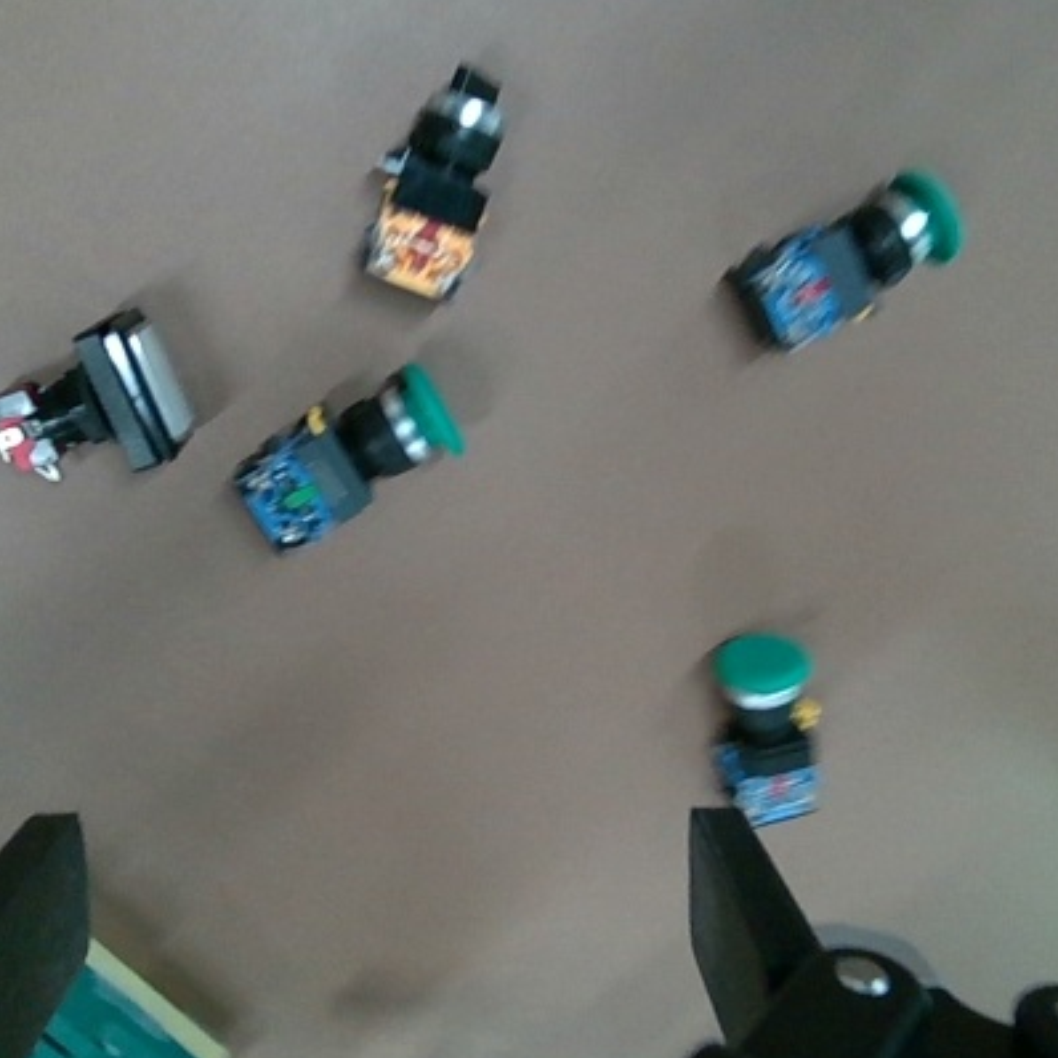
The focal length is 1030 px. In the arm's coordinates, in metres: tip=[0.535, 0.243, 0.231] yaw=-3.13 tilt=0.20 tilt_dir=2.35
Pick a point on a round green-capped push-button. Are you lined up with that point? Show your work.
Round green-capped push-button: at (344, 455)
Where the gripper would land: (334, 473)
Gap right in the image ~ 0.003 m
Gap up in the image ~ 0.006 m
Image right, in the arm's axes = (cos(yaw), sin(yaw)) = (cos(-3.13), sin(-3.13)) = (-1.000, -0.012)
Image up, in the arm's axes = (-sin(yaw), cos(yaw)) = (0.012, -1.000)
Move = gap right * image right + gap up * image up = 0.003 * (-1.000, -0.012) + 0.006 * (0.012, -1.000) = (-0.003, -0.006) m
Goal = tip + move = (0.535, 0.243) + (-0.003, -0.006) = (0.532, 0.237) m
Distance to move = sqrt((-0.003)**2 + (-0.006)**2) = 0.007 m
Lined up (within 0.02 m)? 0.007 < 0.02, so yes
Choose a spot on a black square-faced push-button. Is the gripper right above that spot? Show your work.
Black square-faced push-button: at (99, 397)
Where the gripper would land: (334, 473)
Gap right in the image ~ -0.077 m
Gap up in the image ~ 0.030 m
Image right, in the arm's axes = (cos(yaw), sin(yaw)) = (cos(-3.13), sin(-3.13)) = (-1.000, -0.012)
Image up, in the arm's axes = (-sin(yaw), cos(yaw)) = (0.012, -1.000)
Move = gap right * image right + gap up * image up = -0.077 * (-1.000, -0.012) + 0.030 * (0.012, -1.000) = (0.077, -0.029) m
Goal = tip + move = (0.535, 0.243) + (0.077, -0.029) = (0.612, 0.214) m
Distance to move = sqrt(0.077**2 + (-0.029)**2) = 0.082 m
Lined up (within 0.02 m)? 0.082 >= 0.02, so no
